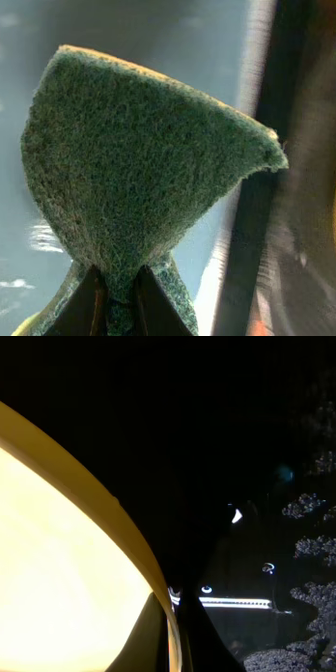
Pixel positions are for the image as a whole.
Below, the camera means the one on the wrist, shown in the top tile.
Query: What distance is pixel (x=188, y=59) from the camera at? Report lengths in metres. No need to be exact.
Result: 0.15 m.
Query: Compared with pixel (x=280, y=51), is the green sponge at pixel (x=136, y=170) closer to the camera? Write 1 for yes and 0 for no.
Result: 1
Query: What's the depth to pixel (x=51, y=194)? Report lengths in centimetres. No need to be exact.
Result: Its depth is about 8 cm.
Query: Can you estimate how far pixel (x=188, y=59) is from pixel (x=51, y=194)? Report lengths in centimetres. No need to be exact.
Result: Around 10 cm, point to point.
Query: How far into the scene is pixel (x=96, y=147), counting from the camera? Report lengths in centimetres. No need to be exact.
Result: That's 8 cm.
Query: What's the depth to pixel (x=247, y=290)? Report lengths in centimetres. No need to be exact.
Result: Depth: 16 cm.
